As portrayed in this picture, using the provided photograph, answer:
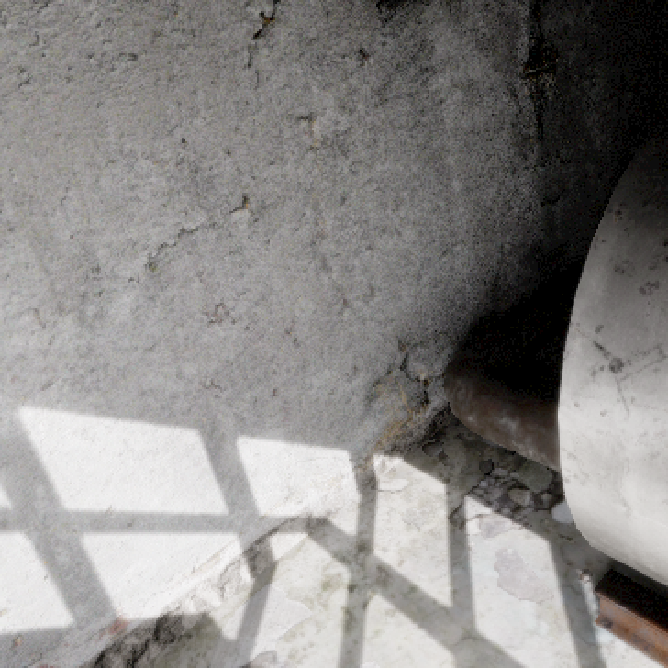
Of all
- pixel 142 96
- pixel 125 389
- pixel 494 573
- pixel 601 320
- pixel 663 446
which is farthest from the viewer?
pixel 494 573

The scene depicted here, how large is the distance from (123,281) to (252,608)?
3231 mm

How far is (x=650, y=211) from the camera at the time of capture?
10.5 feet

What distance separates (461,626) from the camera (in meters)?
5.01

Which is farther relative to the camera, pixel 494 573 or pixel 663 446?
pixel 494 573

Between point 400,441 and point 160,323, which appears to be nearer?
point 160,323

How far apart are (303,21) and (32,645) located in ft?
17.7

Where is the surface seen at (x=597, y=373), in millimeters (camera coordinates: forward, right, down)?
(3304, 1543, 222)

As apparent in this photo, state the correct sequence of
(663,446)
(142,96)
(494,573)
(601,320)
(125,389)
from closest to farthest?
(663,446) → (601,320) → (142,96) → (125,389) → (494,573)

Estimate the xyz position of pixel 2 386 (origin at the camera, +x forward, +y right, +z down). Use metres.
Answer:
(4.28, -2.21, 0.33)

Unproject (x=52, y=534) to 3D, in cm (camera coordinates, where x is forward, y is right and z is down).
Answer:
(474, -205, 146)

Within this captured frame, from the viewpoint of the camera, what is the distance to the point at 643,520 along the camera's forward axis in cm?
340

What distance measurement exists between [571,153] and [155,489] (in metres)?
6.70

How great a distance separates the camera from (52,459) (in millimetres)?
4601

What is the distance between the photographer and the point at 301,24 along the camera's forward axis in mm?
4910

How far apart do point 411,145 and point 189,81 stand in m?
2.44

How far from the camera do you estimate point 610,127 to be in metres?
8.29

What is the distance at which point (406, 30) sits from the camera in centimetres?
559

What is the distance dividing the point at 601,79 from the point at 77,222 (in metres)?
7.29

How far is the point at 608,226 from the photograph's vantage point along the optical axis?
11.0ft

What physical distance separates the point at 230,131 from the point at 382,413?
11.3 ft

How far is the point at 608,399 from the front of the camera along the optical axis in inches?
129

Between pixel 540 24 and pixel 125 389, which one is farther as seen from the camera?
pixel 540 24
